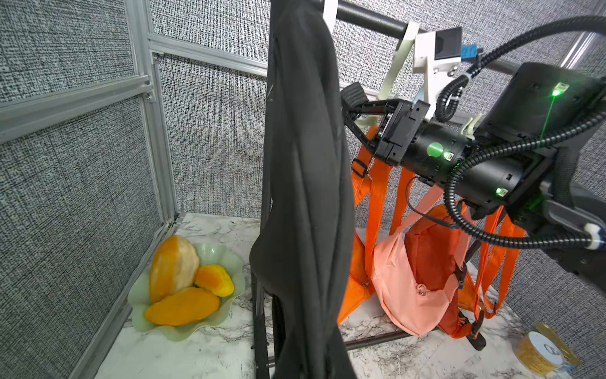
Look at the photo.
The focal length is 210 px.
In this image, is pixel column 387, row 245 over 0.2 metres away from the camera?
Yep.
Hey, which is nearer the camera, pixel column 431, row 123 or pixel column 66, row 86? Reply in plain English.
Should be pixel column 431, row 123.
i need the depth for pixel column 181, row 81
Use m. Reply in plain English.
Roughly 0.559 metres.
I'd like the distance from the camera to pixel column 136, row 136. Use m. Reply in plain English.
0.537 metres from the camera.
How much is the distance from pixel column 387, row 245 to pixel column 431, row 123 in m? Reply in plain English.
Estimated: 0.286 metres.
